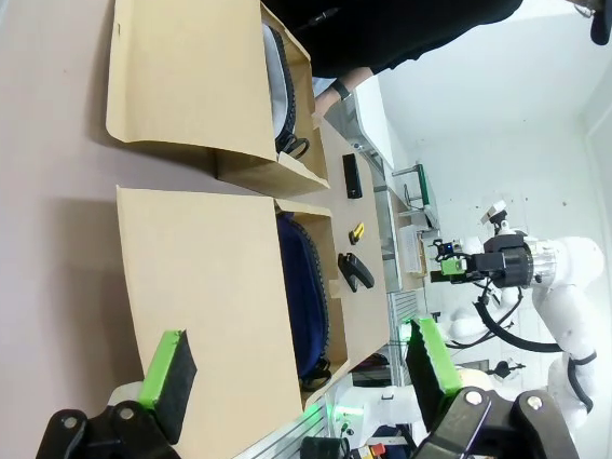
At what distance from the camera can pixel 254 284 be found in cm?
37.0

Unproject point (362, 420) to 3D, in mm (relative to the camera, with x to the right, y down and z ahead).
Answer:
(157, 524, 982)

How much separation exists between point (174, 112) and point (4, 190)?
176mm

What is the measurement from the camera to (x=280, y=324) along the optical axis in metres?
0.396

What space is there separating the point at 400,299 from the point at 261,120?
1.947 metres

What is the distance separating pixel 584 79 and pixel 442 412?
3.865 meters

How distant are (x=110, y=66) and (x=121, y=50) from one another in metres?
0.029

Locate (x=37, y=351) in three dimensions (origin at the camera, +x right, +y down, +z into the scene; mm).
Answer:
(-193, 89, 226)

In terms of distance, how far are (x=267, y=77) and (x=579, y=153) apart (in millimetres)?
4018

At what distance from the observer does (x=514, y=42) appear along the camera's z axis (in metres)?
2.434

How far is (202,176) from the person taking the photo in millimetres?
451

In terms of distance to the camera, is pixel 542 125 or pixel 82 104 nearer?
pixel 82 104

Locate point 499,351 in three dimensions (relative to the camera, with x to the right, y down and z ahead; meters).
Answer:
(1.735, 1.087, 3.101)

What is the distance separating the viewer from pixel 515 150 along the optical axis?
11.518ft

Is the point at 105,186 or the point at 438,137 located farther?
the point at 438,137

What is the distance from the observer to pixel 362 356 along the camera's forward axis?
0.906m

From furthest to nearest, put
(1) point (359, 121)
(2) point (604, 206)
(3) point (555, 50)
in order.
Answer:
(2) point (604, 206)
(3) point (555, 50)
(1) point (359, 121)

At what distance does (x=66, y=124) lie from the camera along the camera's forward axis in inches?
10.94

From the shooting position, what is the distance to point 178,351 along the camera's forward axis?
0.404 ft

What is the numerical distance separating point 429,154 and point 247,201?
3.776 metres

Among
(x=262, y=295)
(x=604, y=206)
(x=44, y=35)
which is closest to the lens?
(x=44, y=35)

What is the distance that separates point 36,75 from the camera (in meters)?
0.249

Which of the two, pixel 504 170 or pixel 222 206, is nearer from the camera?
pixel 222 206
